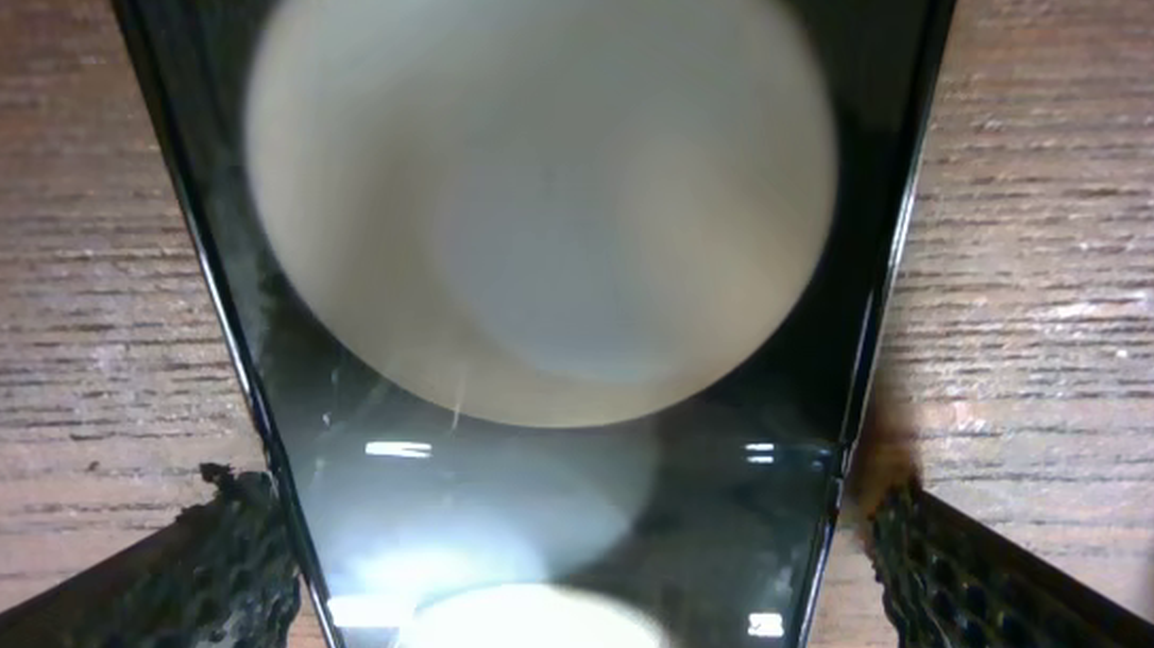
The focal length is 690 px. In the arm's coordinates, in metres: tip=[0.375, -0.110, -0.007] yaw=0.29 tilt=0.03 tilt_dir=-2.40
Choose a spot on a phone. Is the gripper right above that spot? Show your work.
Phone: pixel (642, 523)
Going straight down, the gripper lands at: (597, 521)
Offset right in the picture: about 0.006 m
Offset up in the picture: about 0.000 m
Picture right, in the arm's axes = (cos(yaw), sin(yaw)) = (cos(0.29), sin(0.29)) = (0.958, 0.286)
Picture up, in the arm's axes = (-sin(yaw), cos(yaw)) = (-0.286, 0.958)
Move = offset right * picture right + offset up * picture up = 0.006 * (0.958, 0.286) + 0.000 * (-0.286, 0.958) = (0.006, 0.002) m
Target = tip + move = (0.375, -0.110) + (0.006, 0.002) = (0.381, -0.108) m
Distance to move = sqrt(0.006^2 + 0.002^2) = 0.006 m
Lined up (within 0.02 m)? 0.006 < 0.02, so yes
